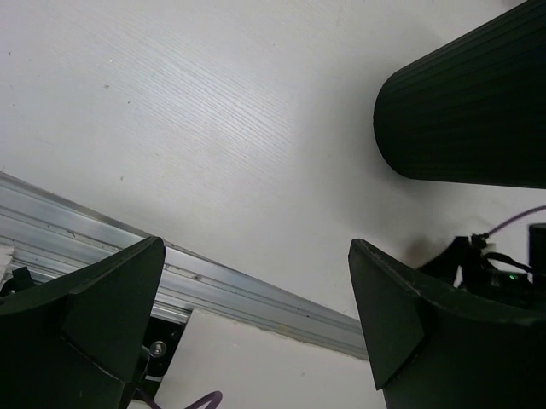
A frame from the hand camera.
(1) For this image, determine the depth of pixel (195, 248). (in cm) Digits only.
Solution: 42.2
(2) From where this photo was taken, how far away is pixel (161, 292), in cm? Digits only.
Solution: 41.4
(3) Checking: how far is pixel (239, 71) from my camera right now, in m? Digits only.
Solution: 0.428
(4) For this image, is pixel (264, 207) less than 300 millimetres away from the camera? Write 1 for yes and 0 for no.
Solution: 0
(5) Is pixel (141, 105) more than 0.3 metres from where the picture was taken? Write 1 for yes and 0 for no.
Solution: 1
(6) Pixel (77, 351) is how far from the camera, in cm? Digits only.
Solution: 8.4
